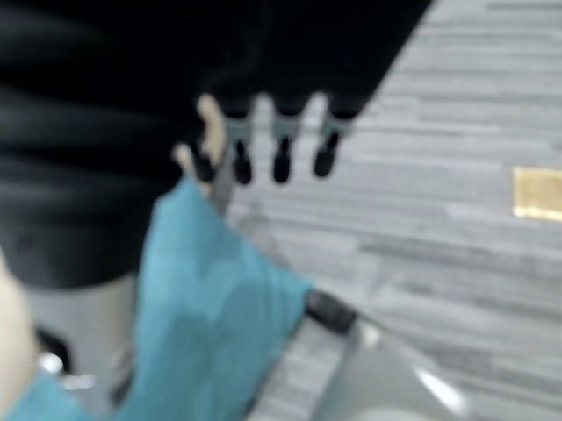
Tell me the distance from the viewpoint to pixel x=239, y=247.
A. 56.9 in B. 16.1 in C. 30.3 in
B
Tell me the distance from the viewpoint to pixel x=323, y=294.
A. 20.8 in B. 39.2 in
A
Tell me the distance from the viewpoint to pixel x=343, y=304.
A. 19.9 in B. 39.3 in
A
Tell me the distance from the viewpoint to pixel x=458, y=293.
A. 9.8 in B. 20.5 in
B
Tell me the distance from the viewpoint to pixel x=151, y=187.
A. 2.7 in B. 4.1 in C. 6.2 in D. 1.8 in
A
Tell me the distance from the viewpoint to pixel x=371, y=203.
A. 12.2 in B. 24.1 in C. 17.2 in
B
